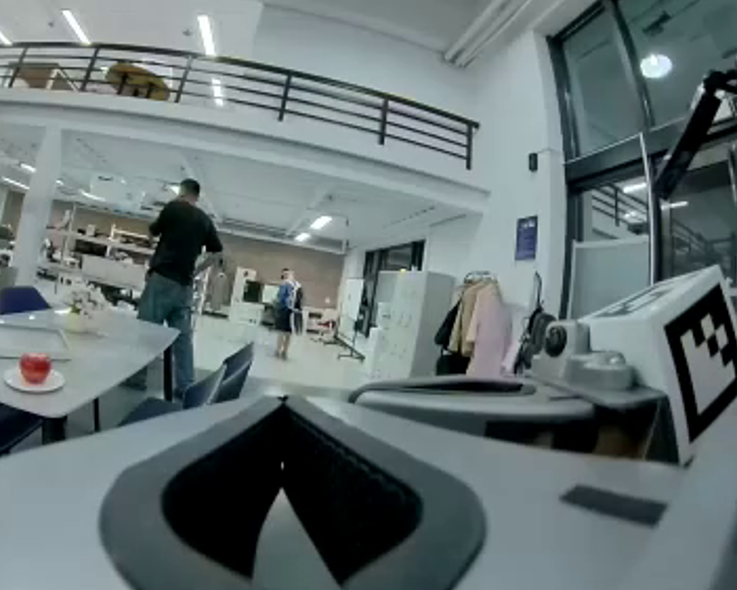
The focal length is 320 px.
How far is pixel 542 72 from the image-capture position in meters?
3.22

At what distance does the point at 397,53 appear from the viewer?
3.96 meters

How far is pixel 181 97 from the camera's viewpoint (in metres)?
2.86

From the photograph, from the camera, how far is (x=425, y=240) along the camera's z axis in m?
5.66

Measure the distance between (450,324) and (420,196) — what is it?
153.9cm

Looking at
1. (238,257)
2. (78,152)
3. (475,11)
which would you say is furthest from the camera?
(238,257)

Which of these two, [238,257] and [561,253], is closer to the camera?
[561,253]

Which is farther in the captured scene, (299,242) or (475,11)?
(299,242)

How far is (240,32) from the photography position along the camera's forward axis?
3.66 m

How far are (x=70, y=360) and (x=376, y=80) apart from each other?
180.27 inches

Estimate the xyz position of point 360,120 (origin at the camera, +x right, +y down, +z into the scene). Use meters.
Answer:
(-0.023, -2.176, 3.670)

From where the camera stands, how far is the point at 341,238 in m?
6.10

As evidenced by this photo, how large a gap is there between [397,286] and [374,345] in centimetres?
112.7

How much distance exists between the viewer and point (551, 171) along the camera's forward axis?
3186 millimetres

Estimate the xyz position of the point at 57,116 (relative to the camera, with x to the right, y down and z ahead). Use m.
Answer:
(-3.437, -1.991, 2.111)

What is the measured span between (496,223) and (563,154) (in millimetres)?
1111

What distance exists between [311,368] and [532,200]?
395.0 centimetres

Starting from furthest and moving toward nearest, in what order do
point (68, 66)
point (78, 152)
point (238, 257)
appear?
point (238, 257), point (78, 152), point (68, 66)

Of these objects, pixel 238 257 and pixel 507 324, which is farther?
pixel 238 257

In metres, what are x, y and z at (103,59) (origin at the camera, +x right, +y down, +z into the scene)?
(-3.165, -2.946, 2.375)

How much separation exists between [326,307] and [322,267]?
0.82 meters

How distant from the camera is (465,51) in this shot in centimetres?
396.8

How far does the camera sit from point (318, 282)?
6.40 m
